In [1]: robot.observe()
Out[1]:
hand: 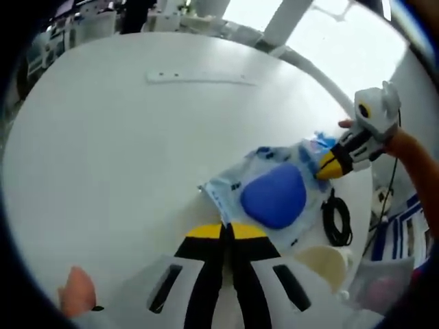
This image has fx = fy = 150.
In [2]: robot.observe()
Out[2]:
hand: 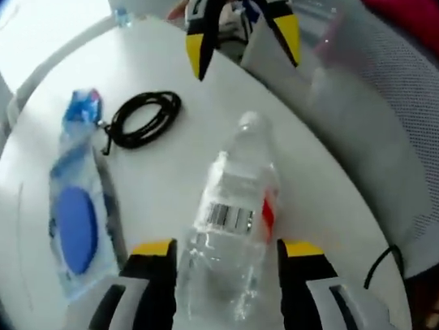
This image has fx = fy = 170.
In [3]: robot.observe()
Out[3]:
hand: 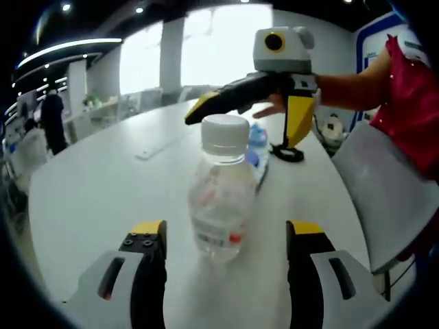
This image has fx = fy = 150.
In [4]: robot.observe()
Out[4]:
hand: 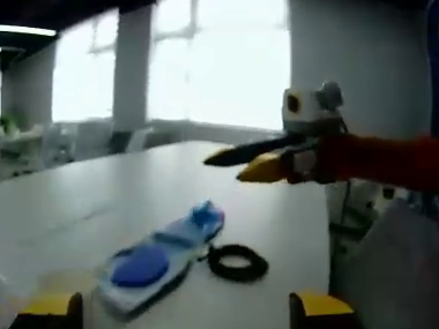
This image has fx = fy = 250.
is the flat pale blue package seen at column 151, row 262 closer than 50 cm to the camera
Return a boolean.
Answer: true
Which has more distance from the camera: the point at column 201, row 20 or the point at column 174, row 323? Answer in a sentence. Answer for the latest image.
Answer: My answer is the point at column 201, row 20.
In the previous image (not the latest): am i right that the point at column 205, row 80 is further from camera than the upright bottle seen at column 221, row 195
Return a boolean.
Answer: true
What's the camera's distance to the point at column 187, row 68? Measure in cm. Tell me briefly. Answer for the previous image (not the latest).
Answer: 248.6 cm.
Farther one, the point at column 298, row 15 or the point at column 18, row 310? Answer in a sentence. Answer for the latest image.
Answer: My answer is the point at column 298, row 15.
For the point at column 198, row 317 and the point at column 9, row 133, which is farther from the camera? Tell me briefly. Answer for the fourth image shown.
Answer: The point at column 9, row 133.
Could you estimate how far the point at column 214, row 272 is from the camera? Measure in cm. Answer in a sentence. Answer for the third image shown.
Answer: It's roughly 14.8 cm from the lens.
